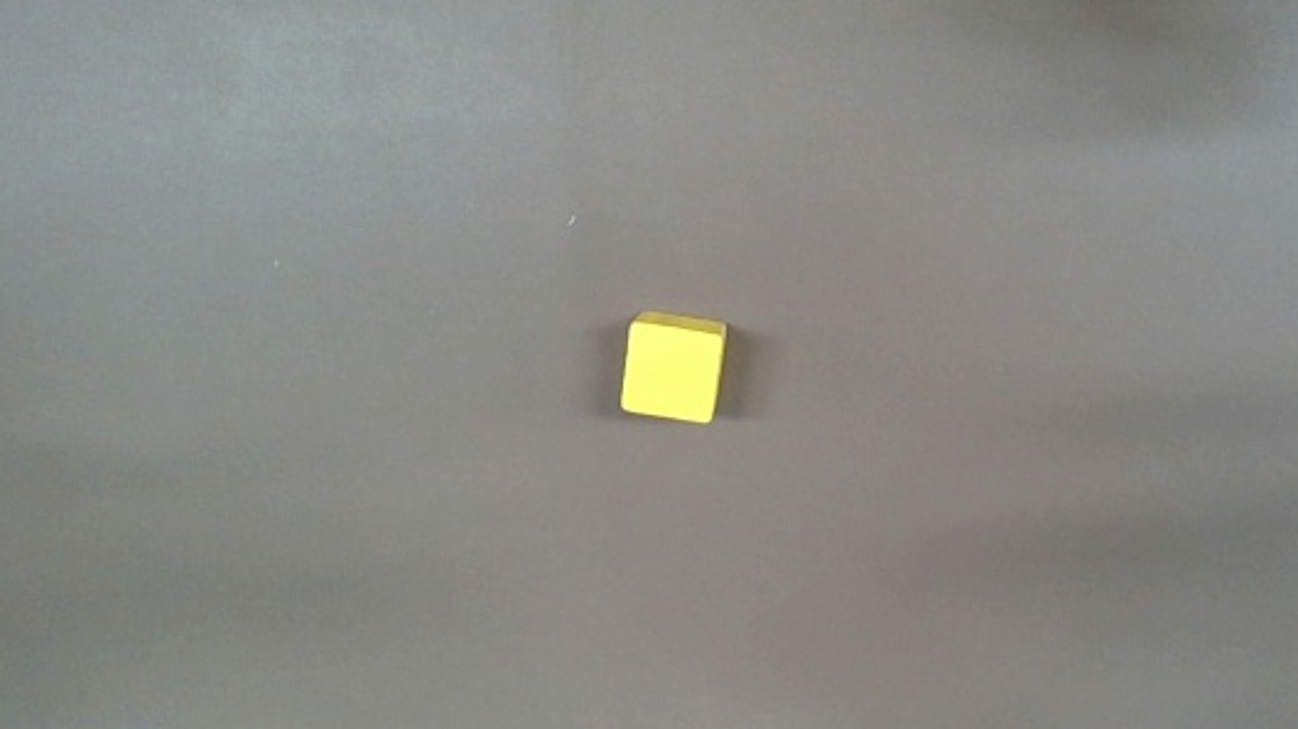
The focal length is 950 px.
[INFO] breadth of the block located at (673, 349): 4.9cm.
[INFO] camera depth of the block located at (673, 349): 50.4cm.
